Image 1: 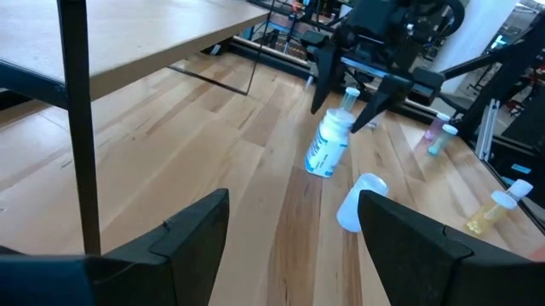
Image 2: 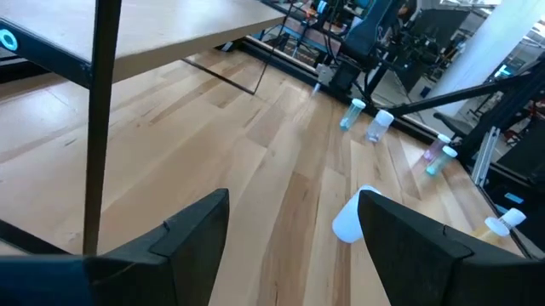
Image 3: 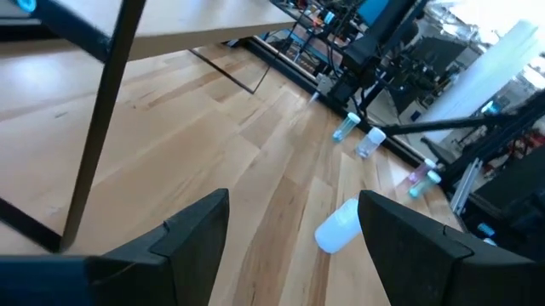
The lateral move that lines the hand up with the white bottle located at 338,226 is 5.7 centimetres to the right.
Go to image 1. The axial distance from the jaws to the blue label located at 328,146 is 23.8 centimetres.
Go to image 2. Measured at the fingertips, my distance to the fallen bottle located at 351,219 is 20.1 centimetres.
